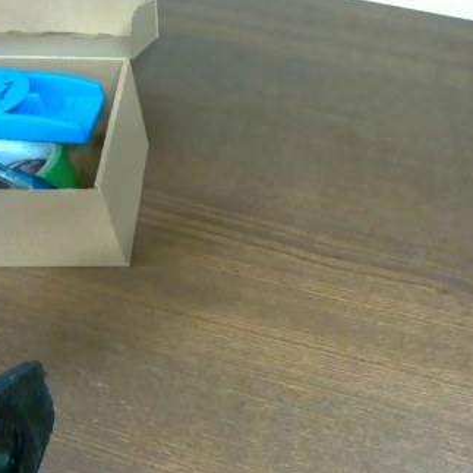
Query: How far would my fingertips travel in a straight line to get to the blue case @ (13,104)?
Result: Approximately 32.7 centimetres.
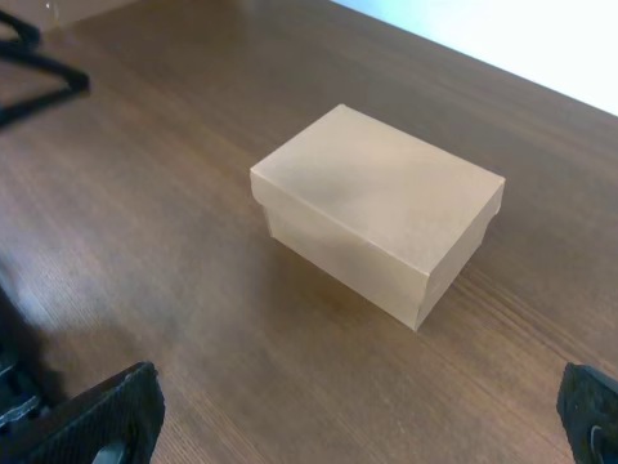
Query: How far would my fingertips travel in a straight line to get to the box @ (381,206)?
Result: Approximately 27.3 centimetres.
